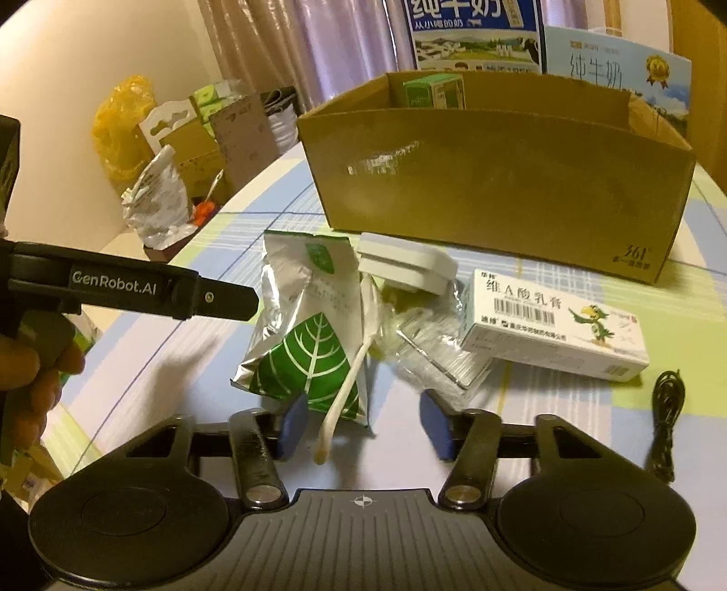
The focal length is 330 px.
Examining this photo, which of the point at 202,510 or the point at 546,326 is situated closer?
the point at 202,510

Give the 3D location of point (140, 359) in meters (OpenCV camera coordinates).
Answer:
(-0.213, 0.044, 0.276)

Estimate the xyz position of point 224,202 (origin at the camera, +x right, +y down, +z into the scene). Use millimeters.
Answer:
(-508, -413, 1137)

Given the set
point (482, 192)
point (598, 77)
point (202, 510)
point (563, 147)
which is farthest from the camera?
point (598, 77)

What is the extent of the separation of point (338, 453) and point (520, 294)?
138 mm

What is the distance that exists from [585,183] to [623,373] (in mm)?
135

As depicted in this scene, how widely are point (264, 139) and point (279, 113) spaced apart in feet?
0.572

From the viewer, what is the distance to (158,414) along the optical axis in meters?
0.229

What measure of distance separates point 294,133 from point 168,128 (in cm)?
59.3

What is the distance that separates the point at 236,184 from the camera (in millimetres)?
1116

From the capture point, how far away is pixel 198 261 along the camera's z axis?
0.378 m

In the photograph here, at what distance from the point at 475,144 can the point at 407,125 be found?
0.053 meters

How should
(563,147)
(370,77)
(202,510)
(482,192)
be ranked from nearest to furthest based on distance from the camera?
1. (202,510)
2. (563,147)
3. (482,192)
4. (370,77)

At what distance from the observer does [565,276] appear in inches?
9.79

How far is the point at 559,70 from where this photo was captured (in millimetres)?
365

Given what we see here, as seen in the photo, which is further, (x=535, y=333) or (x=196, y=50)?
(x=196, y=50)

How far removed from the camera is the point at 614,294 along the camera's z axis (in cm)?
22.3

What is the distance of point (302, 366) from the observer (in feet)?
0.620

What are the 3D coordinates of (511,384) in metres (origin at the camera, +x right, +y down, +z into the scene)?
(0.093, 0.044, 0.196)

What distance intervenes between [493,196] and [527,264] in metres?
0.068

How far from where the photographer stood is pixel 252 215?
0.428 m

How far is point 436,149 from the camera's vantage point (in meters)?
0.236

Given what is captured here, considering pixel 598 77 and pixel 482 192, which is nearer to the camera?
pixel 482 192
